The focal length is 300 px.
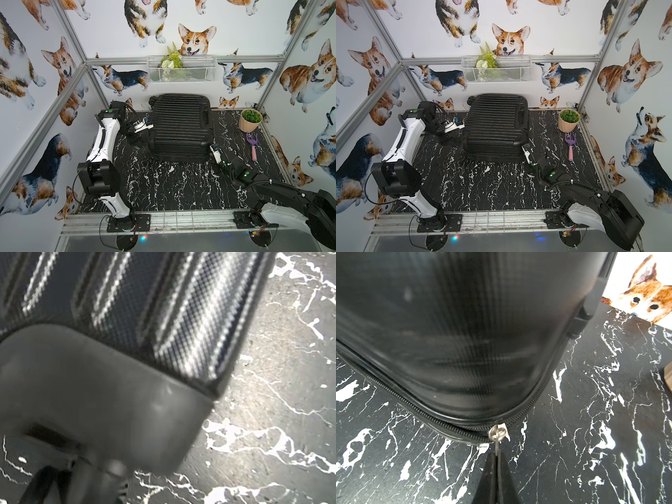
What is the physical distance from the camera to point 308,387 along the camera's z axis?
342mm

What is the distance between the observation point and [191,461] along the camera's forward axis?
0.310m

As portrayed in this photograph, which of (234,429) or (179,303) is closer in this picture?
(179,303)

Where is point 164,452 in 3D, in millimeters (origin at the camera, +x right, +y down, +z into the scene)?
(-2, 21, 97)

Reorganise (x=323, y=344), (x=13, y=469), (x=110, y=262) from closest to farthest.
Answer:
(x=110, y=262) < (x=13, y=469) < (x=323, y=344)

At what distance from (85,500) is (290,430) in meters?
0.272

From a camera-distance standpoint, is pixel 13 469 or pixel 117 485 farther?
pixel 13 469

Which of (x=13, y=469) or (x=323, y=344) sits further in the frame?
(x=323, y=344)

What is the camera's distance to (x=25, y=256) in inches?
3.28

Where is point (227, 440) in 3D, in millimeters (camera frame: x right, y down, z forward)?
(50, 55, 320)

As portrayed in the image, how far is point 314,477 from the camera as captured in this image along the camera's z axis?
33.8 centimetres

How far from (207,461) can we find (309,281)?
190 mm

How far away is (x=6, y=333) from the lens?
0.082 metres

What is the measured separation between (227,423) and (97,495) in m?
0.234

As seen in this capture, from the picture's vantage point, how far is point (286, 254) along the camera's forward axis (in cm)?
34.4

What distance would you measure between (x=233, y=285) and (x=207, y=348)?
0.065 feet

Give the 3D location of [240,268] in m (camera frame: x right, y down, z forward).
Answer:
(0.020, -0.031, 0.102)

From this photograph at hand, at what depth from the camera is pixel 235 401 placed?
1.061 ft

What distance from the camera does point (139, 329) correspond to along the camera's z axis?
0.296 ft

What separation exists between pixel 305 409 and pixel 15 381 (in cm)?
30.6

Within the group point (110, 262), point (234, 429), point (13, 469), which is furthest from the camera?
point (234, 429)

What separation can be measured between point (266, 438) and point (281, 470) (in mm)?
30

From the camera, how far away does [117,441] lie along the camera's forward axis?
9.1 centimetres
